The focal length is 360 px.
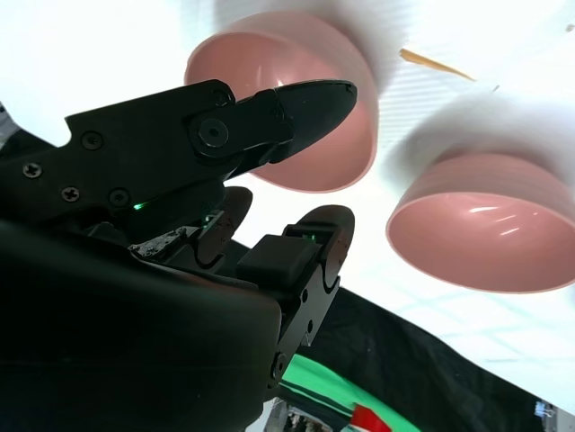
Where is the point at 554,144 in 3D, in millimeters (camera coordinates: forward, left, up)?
(210, -159, 44)

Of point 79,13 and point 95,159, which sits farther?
point 79,13

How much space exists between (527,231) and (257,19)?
0.225 meters

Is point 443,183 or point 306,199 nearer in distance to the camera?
point 443,183

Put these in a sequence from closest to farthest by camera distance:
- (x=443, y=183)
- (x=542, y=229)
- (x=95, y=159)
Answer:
(x=95, y=159), (x=443, y=183), (x=542, y=229)

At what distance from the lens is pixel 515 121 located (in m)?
0.208

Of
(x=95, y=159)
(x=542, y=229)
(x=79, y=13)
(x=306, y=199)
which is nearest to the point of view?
(x=95, y=159)

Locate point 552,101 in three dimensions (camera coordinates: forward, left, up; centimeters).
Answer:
(19.0, -14.2, 6.3)

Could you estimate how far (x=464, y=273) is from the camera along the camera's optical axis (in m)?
0.274

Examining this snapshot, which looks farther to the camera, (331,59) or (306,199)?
(306,199)

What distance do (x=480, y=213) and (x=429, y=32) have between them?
14.6 cm

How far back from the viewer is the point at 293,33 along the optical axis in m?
0.170

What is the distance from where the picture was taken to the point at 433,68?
0.660 feet

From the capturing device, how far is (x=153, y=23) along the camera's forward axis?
0.828ft

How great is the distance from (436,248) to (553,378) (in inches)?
15.03

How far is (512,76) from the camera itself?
187 mm

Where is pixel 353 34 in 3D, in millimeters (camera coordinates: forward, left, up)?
(203, -37, 106)

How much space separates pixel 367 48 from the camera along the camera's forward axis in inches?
8.12

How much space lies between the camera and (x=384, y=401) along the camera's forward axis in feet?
2.296

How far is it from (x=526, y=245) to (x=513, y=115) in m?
0.098

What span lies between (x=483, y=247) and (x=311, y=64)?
188mm

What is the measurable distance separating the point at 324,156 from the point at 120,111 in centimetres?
18.7

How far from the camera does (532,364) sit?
1.566 ft
